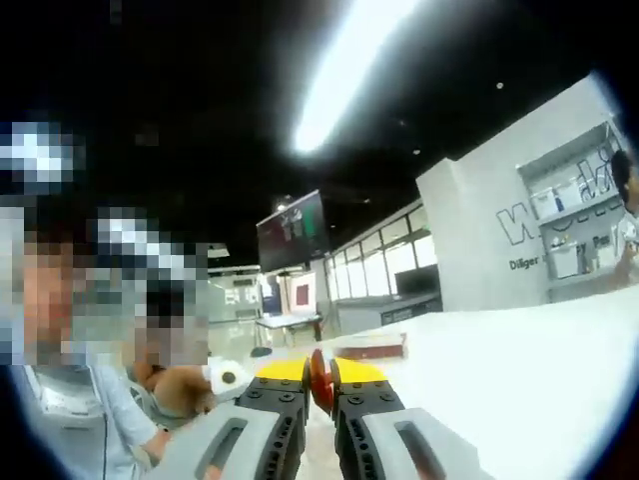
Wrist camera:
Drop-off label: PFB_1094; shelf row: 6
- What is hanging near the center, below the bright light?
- It is a large screen hanging from the ceiling.
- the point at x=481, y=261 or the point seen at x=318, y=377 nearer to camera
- the point seen at x=318, y=377
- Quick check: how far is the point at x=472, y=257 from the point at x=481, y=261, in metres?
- ~0.14 m
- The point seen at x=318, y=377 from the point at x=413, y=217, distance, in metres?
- ~4.26 m
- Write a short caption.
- A gripper reaches over a white surface in a bright room with a dark ceiling, with people at the left.
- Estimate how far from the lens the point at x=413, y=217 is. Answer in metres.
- ~3.84 m
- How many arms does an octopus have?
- Eight arms
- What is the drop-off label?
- The drop-off label is PFB_1094.
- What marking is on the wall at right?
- The white wall has large outlined letters with smaller dark text beneath them.
